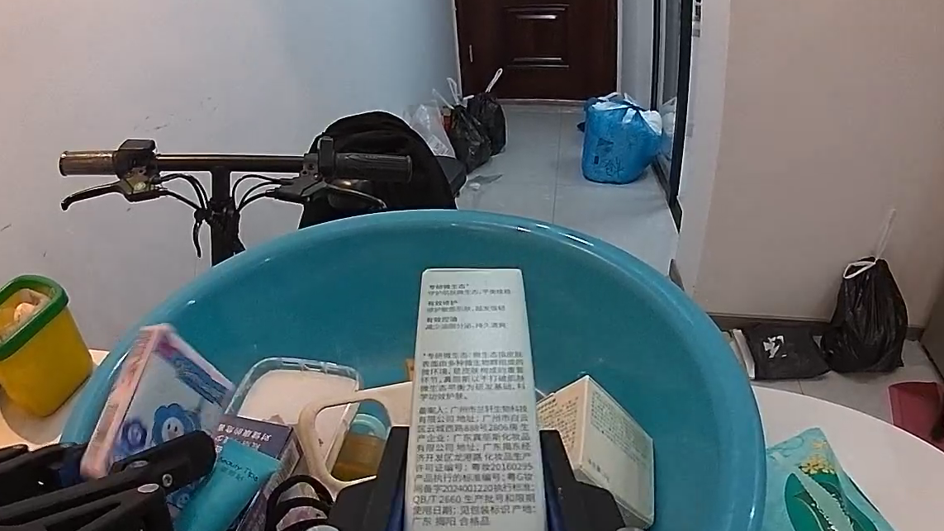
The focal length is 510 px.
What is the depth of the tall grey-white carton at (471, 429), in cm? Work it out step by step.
Actual size ~ 2.7 cm
Endpoints: (410, 429), (538, 429)
Size in the image = 538 - 410 = 128 px
Distance = focal length * actual size / size in the image = 510 * 2.7 / 128 = 10.8 cm
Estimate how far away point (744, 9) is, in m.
0.91
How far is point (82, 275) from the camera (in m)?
0.77
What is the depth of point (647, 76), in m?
2.59
